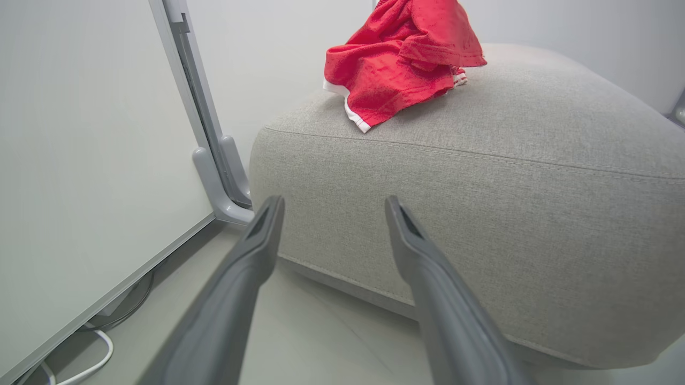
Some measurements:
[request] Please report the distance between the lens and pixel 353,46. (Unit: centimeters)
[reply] 31.7 centimeters
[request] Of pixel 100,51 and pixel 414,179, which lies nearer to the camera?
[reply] pixel 414,179
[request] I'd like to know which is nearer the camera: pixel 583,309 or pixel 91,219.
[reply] pixel 583,309
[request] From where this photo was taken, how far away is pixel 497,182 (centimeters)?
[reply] 24.4 centimeters
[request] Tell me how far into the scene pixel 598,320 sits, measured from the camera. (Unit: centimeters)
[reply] 23.8 centimeters
